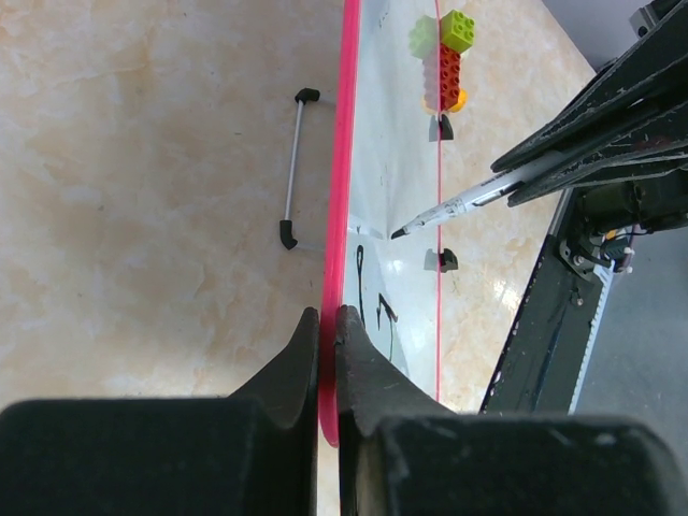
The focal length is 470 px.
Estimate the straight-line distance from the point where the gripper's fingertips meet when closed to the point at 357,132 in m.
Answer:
0.078

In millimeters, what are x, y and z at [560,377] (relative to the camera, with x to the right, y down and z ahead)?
(256, 142, 554)

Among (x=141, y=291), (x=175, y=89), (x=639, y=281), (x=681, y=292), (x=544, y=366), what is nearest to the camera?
(x=141, y=291)

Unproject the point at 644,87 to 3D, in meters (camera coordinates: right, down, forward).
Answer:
(0.109, -0.062, 0.170)

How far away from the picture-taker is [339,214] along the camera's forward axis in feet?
0.499

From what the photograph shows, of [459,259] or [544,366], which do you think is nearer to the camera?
[459,259]

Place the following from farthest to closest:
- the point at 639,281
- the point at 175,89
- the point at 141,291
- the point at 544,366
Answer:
the point at 639,281, the point at 544,366, the point at 175,89, the point at 141,291

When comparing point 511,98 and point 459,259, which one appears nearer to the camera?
point 459,259

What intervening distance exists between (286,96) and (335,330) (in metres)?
0.352

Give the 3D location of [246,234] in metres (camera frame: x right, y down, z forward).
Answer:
(-0.081, -0.019, 0.386)

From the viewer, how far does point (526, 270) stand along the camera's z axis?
0.566 m

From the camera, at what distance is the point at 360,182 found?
0.618 ft

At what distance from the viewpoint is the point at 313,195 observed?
427mm

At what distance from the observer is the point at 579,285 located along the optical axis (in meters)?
0.605

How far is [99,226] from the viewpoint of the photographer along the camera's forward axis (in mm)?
328

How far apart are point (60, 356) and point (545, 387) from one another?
48.9cm

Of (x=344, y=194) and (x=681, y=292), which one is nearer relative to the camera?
(x=344, y=194)

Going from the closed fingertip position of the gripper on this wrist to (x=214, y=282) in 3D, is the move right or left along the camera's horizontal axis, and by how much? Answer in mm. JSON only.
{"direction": "left", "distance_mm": 98}

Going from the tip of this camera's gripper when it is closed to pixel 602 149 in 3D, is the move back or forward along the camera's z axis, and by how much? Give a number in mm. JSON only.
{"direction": "forward", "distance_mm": 34}

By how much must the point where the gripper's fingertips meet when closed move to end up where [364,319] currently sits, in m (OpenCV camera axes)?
(0.012, 0.005, 0.035)

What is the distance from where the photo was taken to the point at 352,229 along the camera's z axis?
169 millimetres

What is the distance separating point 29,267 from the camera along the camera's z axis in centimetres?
30.1

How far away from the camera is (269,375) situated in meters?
0.090

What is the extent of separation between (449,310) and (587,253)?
9.85 inches

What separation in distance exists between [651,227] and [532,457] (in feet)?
2.078

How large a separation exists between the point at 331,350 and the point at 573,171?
140 mm

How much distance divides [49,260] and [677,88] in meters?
0.354
